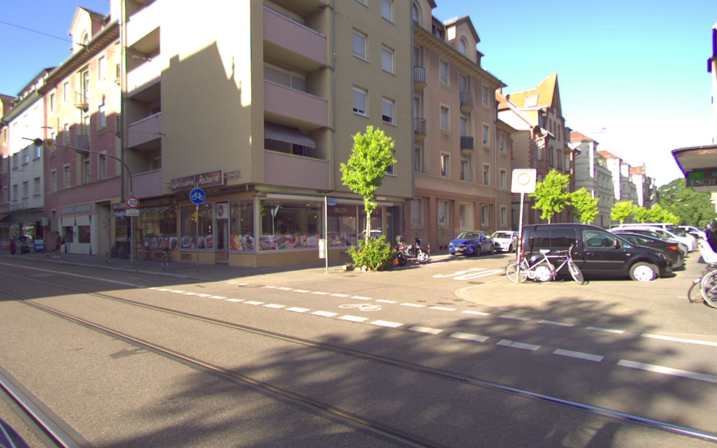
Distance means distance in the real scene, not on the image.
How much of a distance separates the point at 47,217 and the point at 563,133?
55.7 metres

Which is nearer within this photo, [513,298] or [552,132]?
[513,298]

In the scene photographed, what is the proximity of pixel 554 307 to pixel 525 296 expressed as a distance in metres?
1.57

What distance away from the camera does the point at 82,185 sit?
29702mm

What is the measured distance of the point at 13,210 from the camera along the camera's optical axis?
43.2m

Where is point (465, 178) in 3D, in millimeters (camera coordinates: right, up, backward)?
(8221, 3437, -33206)

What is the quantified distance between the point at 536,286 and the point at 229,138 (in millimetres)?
12449

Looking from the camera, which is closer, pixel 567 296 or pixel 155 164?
pixel 567 296

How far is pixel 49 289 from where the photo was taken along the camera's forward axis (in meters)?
12.0

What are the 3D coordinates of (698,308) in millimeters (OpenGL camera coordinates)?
(6072, -1468, -7802)

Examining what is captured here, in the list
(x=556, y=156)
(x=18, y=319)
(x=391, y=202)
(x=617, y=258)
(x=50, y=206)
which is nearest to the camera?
(x=18, y=319)

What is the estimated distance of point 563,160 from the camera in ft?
175

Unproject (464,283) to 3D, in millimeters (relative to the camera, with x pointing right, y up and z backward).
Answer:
(3375, -1853, -13771)

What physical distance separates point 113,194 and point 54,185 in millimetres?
13670

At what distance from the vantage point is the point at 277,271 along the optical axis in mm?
16336

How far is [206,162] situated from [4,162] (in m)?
43.0

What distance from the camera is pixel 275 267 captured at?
17.8 metres

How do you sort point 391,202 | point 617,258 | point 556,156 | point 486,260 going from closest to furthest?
1. point 617,258
2. point 486,260
3. point 391,202
4. point 556,156

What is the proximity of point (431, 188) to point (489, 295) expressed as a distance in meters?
18.5

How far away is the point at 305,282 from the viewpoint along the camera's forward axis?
13.0 m

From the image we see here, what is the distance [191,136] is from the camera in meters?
19.0

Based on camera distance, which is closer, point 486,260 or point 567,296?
point 567,296

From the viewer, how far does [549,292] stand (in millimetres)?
10578
